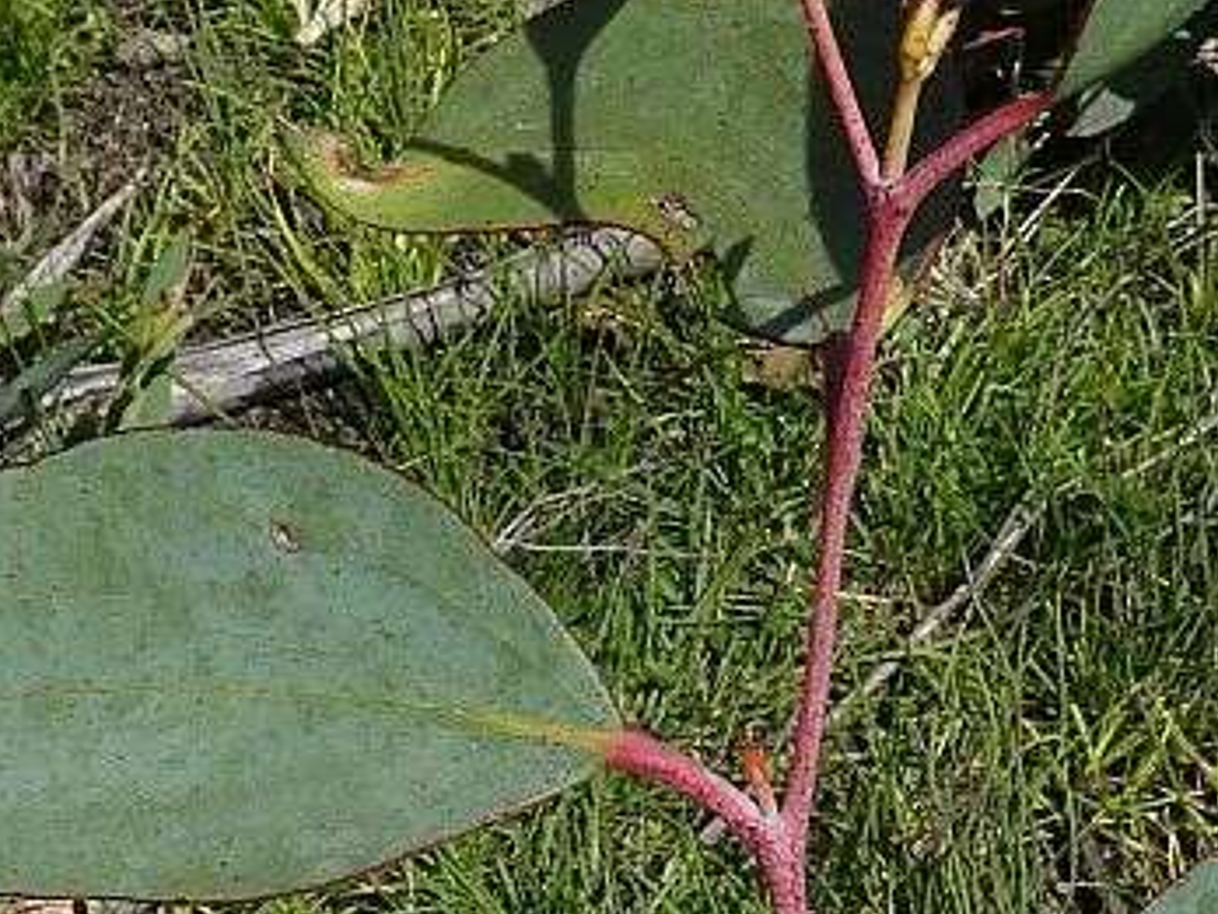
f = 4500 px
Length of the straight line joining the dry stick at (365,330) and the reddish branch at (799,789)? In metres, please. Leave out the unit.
0.519
